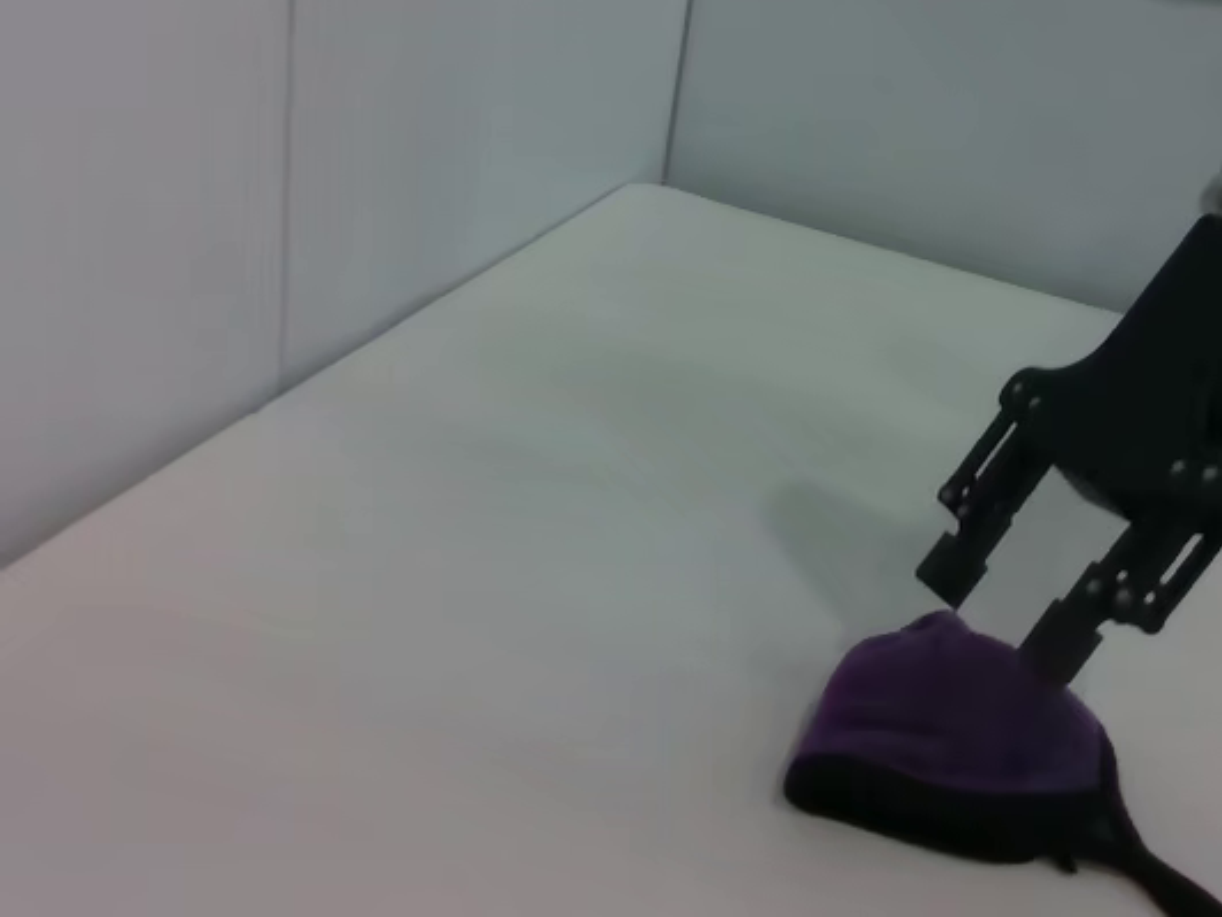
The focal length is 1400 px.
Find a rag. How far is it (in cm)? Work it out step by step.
Location: (954, 736)
Opposite edges: (1004, 862), (1058, 684)
Size in pixels = √((1058 − 1004)² + (862 − 684)²) = 186 px
True size ≈ 5.7 cm
Distance from the camera = focal length × true size / size in pixels = 1400 × 5.7 / 186 = 42.9 cm
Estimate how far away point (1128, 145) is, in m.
0.782
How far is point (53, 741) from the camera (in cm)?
38.6
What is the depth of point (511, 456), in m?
0.557
